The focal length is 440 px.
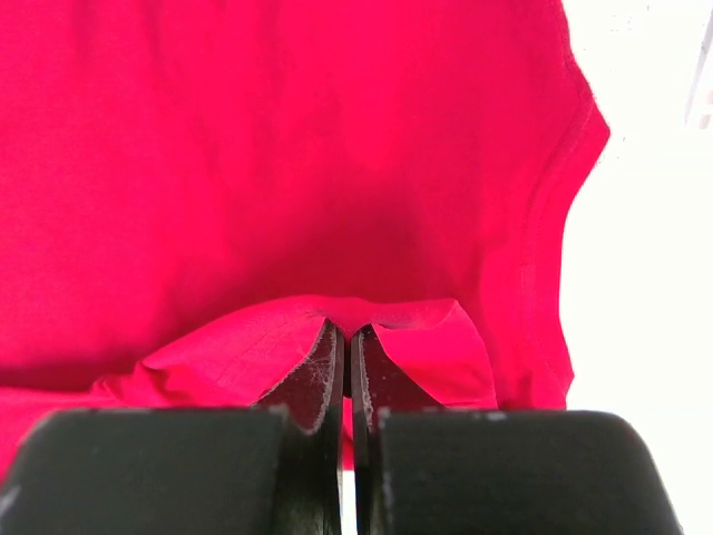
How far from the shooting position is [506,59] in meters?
0.196

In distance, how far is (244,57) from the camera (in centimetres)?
18.7

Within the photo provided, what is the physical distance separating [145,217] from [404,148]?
0.421 feet

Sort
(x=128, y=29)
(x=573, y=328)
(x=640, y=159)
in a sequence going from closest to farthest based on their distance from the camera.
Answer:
(x=128, y=29) < (x=640, y=159) < (x=573, y=328)

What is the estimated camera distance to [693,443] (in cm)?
29.4

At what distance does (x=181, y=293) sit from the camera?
8.73 inches

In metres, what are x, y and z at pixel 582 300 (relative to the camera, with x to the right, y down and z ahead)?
(0.130, 0.018, 0.247)

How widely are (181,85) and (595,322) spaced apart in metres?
0.252

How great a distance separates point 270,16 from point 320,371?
0.158 metres

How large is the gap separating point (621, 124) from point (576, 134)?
2.7 cm

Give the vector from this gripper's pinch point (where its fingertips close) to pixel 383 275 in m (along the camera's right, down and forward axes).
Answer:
(0.017, -0.017, 0.078)

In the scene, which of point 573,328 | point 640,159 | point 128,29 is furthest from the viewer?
point 573,328

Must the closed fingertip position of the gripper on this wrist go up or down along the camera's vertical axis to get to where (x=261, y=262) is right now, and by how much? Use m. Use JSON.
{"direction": "up", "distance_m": 0.024}

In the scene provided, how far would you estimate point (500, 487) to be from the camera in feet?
0.099

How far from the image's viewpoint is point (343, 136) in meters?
0.202

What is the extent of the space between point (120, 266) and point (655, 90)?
277mm

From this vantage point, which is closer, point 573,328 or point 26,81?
point 26,81

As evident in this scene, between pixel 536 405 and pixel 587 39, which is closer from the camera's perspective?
pixel 587 39

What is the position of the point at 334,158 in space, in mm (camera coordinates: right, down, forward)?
(-9, -52, 205)

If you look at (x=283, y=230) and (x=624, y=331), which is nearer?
(x=283, y=230)

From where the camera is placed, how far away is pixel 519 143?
0.687 feet

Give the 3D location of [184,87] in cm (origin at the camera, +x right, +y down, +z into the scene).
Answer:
(-7.4, -7.9, 18.9)

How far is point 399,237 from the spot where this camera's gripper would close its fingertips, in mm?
85

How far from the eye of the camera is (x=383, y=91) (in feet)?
0.648

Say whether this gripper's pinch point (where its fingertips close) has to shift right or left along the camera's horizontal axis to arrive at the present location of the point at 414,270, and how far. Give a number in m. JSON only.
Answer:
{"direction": "right", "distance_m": 0.034}

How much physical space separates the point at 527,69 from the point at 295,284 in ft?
0.493

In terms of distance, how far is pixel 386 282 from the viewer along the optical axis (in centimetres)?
22.9
